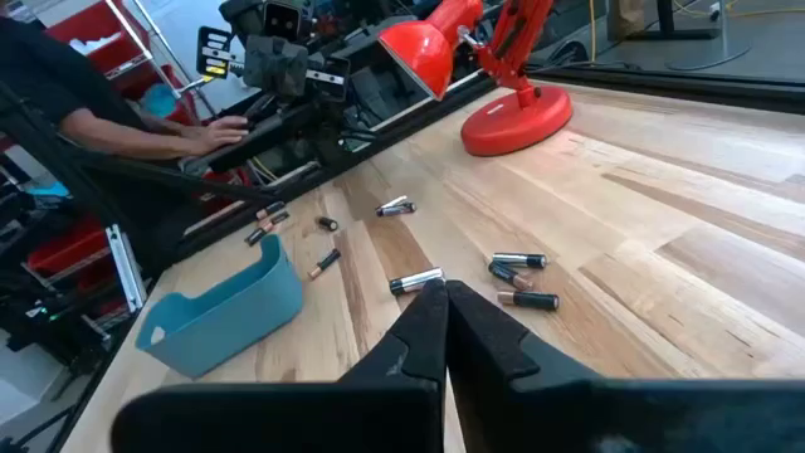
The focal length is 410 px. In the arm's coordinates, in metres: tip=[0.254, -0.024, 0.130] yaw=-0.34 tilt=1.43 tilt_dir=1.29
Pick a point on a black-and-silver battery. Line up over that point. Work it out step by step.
Black-and-silver battery: at (404, 285)
Spot straight below the gripper: below the image
Error right in the image: about -0.075 m
Error up in the image: about 0.206 m
Image right, in the arm's axes = (cos(yaw), sin(yaw)) = (cos(-0.34), sin(-0.34)) = (0.943, -0.333)
Image up, in the arm's axes = (-sin(yaw), cos(yaw)) = (0.333, 0.943)
Move = error right * image right + error up * image up = -0.075 * (0.943, -0.333) + 0.206 * (0.333, 0.943) = (-0.002, 0.219) m
Goal = tip + move = (0.254, -0.024) + (-0.002, 0.219) = (0.252, 0.195) m
Distance to move = sqrt((-0.002)^2 + 0.219^2) = 0.219 m
Lined up to begin with (within 0.02 m)? 0.219 >= 0.02, so no
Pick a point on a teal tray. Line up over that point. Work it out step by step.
Teal tray: at (214, 325)
Spot straight below the gripper: below the image
Error right in the image: about -0.244 m
Error up in the image: about 0.188 m
Image right, in the arm's axes = (cos(yaw), sin(yaw)) = (cos(-0.34), sin(-0.34)) = (0.943, -0.333)
Image up, in the arm's axes = (-sin(yaw), cos(yaw)) = (0.333, 0.943)
Move = error right * image right + error up * image up = -0.244 * (0.943, -0.333) + 0.188 * (0.333, 0.943) = (-0.167, 0.259) m
Goal = tip + move = (0.254, -0.024) + (-0.167, 0.259) = (0.087, 0.235) m
Distance to move = sqrt((-0.167)^2 + 0.259^2) = 0.308 m
Lined up to begin with (within 0.02 m)? 0.308 >= 0.02, so no
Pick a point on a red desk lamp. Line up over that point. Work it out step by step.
Red desk lamp: at (516, 121)
Spot straight below the gripper: below the image
Error right in the image: about 0.086 m
Error up in the image: about 0.419 m
Image right, in the arm's axes = (cos(yaw), sin(yaw)) = (cos(-0.34), sin(-0.34)) = (0.943, -0.333)
Image up, in the arm's axes = (-sin(yaw), cos(yaw)) = (0.333, 0.943)
Move = error right * image right + error up * image up = 0.086 * (0.943, -0.333) + 0.419 * (0.333, 0.943) = (0.221, 0.366) m
Goal = tip + move = (0.254, -0.024) + (0.221, 0.366) = (0.475, 0.342) m
Distance to move = sqrt(0.221^2 + 0.366^2) = 0.428 m
Lined up to begin with (within 0.02 m)? 0.428 >= 0.02, so no
